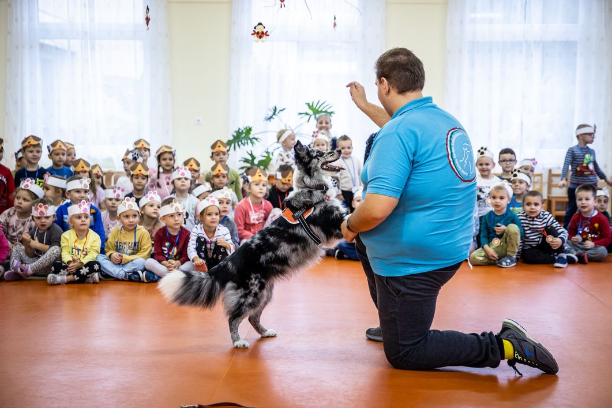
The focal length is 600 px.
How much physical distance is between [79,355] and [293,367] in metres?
1.24

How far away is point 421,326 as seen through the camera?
2.93 metres

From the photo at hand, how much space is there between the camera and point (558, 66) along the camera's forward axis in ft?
32.0

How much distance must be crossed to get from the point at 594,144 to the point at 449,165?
26.2 feet

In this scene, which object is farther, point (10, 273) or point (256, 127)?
point (256, 127)

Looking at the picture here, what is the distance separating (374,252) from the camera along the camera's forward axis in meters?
3.00

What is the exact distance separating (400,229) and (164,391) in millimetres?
1372

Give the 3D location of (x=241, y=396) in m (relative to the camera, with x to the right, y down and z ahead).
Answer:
(-0.30, 0.90, 2.80)

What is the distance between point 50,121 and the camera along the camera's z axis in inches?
403

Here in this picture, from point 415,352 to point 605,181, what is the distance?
283 inches

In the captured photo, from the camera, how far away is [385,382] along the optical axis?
2.93 m

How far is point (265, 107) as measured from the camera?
10085mm

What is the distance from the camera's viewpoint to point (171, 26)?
398 inches

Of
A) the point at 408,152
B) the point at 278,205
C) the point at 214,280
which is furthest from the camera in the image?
the point at 278,205

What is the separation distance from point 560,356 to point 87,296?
3.61 meters

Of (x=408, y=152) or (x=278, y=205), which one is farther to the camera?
(x=278, y=205)

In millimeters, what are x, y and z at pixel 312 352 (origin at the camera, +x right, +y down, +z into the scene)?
(40, 854, 3438)

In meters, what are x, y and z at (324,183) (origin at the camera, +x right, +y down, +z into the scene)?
(0.12, -0.13, 3.77)

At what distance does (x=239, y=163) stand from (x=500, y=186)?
16.2 ft

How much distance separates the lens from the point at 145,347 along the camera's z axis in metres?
3.56

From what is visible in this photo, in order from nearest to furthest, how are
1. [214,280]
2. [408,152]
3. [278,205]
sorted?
[408,152] < [214,280] < [278,205]

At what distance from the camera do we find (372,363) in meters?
3.20

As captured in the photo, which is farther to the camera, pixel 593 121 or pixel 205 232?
pixel 593 121
